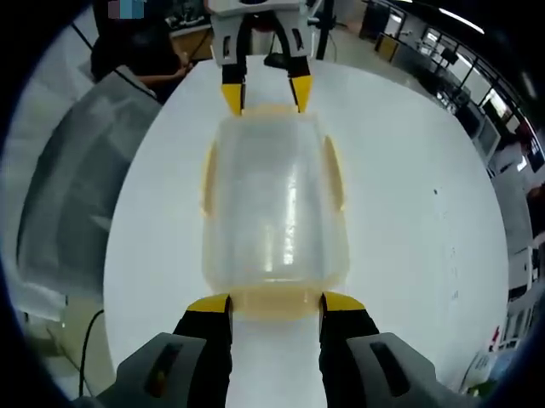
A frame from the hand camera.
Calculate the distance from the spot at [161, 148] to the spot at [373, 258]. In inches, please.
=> 14.9 inches.
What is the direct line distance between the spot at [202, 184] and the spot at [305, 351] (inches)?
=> 10.0 inches.
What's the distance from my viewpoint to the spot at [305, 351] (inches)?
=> 6.3 inches.
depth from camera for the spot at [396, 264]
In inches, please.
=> 8.0 inches.
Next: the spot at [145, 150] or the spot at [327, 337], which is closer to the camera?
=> The spot at [327, 337].
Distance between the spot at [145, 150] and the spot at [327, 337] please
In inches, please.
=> 14.7 inches.
